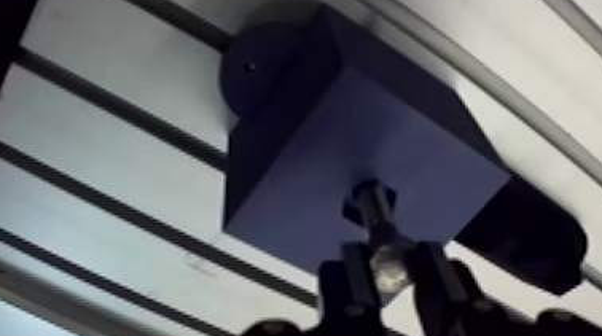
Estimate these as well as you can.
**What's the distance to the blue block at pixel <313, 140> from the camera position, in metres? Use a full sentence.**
From the viewpoint of this photo, the blue block at pixel <313, 140> is 0.197 m away.

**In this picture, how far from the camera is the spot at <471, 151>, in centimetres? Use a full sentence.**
Measured from the camera, the spot at <471, 151> is 20.4 cm away.

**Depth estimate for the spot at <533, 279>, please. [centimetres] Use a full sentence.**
The spot at <533, 279> appears at a camera distance of 28.7 cm.

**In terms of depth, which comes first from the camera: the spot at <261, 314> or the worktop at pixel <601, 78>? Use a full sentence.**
Of the two, the spot at <261, 314> and the worktop at pixel <601, 78>, the one nearest the camera is the worktop at pixel <601, 78>.

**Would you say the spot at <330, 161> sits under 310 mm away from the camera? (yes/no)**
Yes

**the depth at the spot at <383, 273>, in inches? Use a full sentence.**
The depth of the spot at <383, 273> is 6.8 in.

